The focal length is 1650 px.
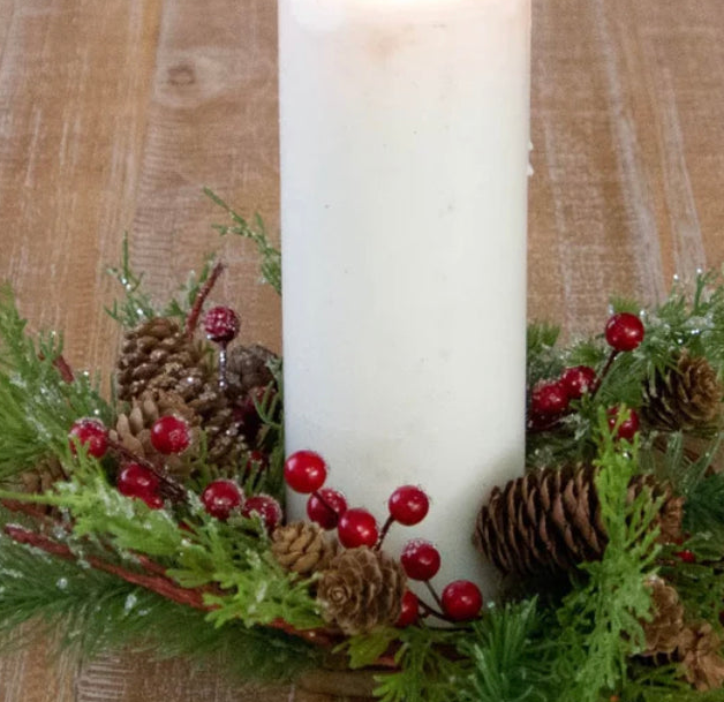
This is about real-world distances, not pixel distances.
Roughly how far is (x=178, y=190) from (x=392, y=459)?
1.42 feet

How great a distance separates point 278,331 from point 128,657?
24 centimetres

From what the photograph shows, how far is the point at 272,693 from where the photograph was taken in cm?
56

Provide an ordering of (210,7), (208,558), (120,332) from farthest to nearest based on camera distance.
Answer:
(210,7)
(120,332)
(208,558)

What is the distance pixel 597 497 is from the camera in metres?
0.50

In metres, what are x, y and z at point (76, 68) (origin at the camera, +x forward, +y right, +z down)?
(1.05, -0.18, -0.18)

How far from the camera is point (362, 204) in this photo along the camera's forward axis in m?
0.49

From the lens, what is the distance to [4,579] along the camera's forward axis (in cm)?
53

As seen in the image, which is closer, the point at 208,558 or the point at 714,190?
the point at 208,558

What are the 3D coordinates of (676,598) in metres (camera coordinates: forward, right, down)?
(0.49, 0.09, 0.07)

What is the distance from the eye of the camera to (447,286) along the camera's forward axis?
507 millimetres

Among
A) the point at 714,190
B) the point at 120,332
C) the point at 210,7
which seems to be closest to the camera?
the point at 120,332

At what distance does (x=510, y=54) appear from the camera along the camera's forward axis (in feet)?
1.59

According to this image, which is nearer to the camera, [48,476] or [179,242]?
[48,476]

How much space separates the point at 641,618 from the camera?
19.1 inches

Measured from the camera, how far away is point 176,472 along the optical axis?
0.55 meters

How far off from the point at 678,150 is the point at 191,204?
289 millimetres

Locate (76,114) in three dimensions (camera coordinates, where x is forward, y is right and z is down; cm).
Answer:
(101, -17, -14)

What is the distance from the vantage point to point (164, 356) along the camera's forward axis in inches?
23.1

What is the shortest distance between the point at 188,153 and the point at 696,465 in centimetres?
47

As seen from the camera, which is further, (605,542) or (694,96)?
(694,96)

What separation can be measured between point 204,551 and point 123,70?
0.63 m

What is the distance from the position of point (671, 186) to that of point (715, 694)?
0.49 meters
